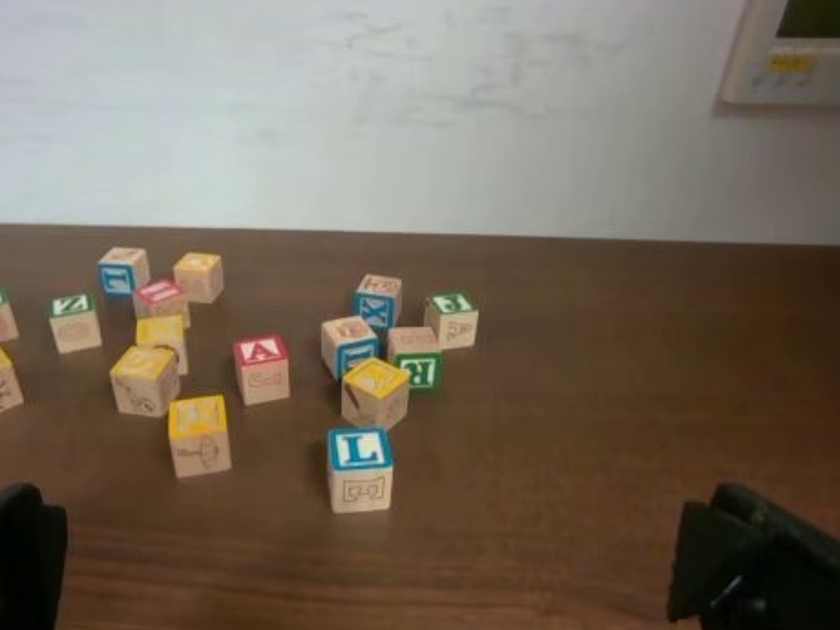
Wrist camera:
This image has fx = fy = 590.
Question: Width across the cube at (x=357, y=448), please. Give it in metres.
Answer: My estimate is 0.032 metres.

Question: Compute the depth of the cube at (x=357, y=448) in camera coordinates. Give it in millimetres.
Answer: I'd estimate 301 millimetres.

